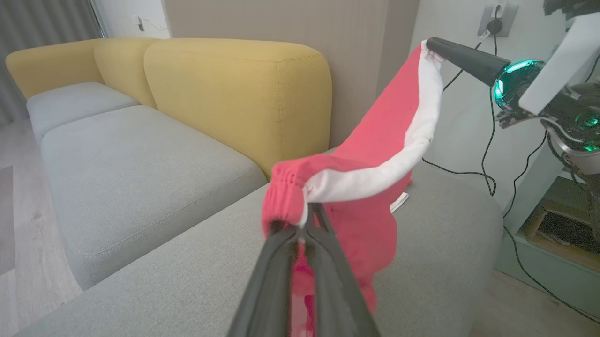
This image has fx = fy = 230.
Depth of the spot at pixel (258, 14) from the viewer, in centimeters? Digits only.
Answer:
96.1
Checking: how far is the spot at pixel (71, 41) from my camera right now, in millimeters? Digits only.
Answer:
2401
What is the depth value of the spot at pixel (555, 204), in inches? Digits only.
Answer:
26.0
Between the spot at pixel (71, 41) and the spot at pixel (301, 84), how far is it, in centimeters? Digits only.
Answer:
331.1
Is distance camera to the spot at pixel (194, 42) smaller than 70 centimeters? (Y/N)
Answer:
N
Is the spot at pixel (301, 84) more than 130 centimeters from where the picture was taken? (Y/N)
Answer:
N
